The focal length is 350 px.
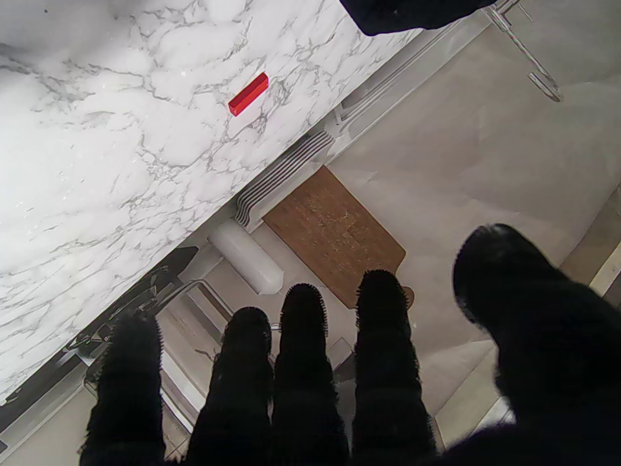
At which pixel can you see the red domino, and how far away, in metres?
[250,94], 0.320 metres

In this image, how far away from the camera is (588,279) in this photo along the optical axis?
70.9 cm

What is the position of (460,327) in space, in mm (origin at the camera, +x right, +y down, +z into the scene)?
(291, 183, 687)

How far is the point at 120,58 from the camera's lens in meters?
0.18

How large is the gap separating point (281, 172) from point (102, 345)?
17.77 inches

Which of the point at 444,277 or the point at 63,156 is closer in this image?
the point at 63,156

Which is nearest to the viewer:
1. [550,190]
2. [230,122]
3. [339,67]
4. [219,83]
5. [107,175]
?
[107,175]

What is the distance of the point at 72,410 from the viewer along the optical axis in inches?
23.32

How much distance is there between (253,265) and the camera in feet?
2.15

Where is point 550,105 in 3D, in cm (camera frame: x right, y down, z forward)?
(51.3, -27.4, 76.5)

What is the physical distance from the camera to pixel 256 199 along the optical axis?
0.67 metres

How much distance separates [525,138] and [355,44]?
483 millimetres

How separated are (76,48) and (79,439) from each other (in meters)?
0.69

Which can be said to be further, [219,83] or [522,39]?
[522,39]

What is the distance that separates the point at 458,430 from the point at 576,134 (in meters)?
0.66

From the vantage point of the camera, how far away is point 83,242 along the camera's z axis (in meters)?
0.31

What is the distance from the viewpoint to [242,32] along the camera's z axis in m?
0.25

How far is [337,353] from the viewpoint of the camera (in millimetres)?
645
